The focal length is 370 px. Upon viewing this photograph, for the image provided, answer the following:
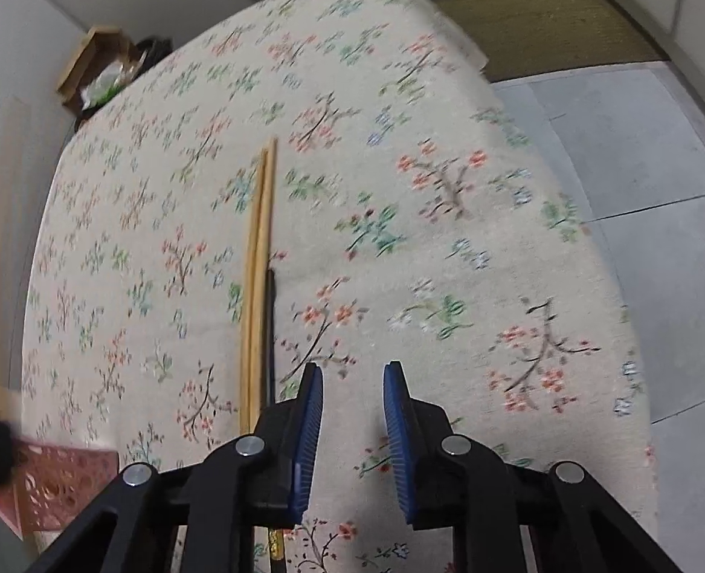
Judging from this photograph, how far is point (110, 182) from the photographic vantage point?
35.5 cm

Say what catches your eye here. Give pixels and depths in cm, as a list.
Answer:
- black chopstick (273, 320): 22.2 cm
- pink holder (63, 482): 18.2 cm

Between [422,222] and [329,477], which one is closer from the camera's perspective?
[329,477]

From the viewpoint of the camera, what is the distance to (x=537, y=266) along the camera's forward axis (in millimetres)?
172

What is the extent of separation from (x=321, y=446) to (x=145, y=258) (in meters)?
0.22

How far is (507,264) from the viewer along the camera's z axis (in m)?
0.18

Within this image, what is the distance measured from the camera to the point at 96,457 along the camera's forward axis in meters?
0.22

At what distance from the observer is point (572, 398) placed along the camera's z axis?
14.5cm

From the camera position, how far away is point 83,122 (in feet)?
1.78

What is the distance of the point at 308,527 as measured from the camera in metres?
0.17

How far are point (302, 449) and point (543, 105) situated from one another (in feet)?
2.20

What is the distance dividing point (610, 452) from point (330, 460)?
14.2cm

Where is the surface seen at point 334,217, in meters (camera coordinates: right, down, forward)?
(-0.011, -0.043, 0.228)

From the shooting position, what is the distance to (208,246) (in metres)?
0.26

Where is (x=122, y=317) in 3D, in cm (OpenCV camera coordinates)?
(-20.0, 2.7, 28.0)

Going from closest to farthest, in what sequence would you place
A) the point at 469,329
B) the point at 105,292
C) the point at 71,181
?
the point at 469,329 → the point at 105,292 → the point at 71,181

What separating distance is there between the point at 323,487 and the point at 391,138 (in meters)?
0.21

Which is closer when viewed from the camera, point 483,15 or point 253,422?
point 253,422
